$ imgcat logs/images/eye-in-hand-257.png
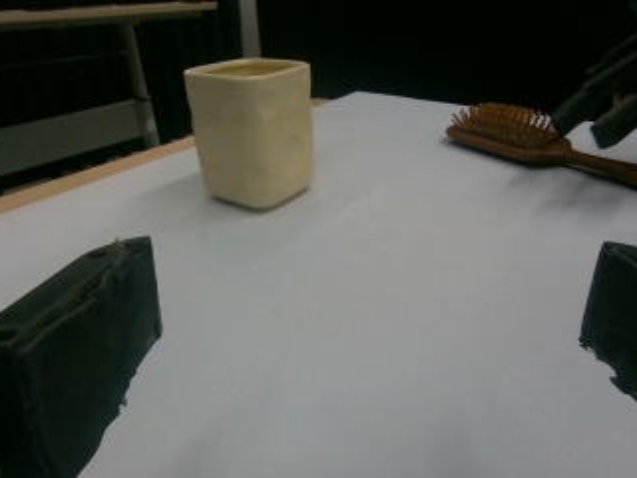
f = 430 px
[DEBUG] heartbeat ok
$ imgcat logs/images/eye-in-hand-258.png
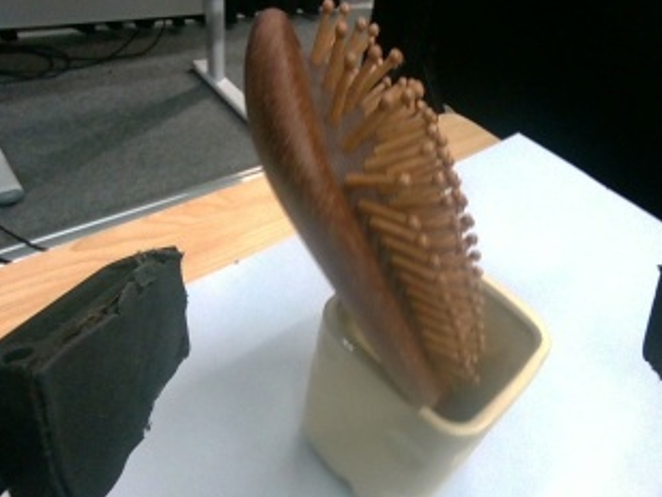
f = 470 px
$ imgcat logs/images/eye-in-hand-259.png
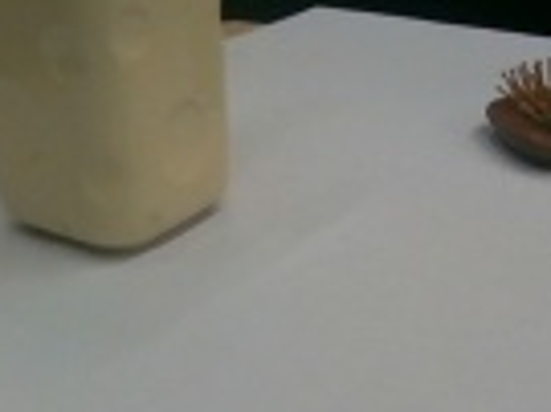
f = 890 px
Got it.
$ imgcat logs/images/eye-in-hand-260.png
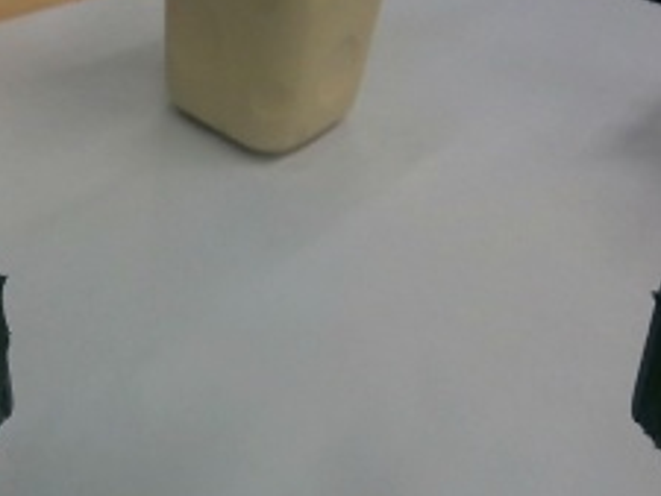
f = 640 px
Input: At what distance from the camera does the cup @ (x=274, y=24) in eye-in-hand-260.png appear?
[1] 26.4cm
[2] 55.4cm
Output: [1]
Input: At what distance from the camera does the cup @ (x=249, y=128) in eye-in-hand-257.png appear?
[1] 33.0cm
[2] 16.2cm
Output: [1]
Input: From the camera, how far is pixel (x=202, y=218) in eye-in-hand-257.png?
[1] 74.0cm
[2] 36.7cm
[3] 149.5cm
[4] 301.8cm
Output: [2]
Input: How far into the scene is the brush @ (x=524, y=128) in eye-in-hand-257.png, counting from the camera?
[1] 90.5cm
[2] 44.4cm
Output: [2]
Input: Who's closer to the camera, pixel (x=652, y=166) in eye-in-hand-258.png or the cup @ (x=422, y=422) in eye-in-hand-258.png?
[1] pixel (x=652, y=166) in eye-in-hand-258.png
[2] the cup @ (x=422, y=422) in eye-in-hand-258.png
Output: [2]
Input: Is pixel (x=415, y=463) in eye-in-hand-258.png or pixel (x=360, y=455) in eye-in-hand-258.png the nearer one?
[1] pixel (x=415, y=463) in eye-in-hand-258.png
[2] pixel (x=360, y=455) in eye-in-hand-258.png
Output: [1]
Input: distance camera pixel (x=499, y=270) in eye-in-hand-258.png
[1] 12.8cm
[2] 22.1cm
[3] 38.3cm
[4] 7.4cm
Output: [3]
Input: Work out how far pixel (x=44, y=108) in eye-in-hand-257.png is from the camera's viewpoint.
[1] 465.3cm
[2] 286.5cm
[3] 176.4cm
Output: [3]
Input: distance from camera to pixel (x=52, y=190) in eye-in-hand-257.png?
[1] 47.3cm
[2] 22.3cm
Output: [1]
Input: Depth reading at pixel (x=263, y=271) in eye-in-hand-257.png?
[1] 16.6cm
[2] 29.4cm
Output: [2]
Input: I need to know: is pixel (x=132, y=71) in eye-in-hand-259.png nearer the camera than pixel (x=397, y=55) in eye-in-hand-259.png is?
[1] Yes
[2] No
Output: [1]
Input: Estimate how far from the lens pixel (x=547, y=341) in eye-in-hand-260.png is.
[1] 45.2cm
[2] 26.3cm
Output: [2]
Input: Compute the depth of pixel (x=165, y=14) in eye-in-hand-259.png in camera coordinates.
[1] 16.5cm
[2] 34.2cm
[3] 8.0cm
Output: [2]
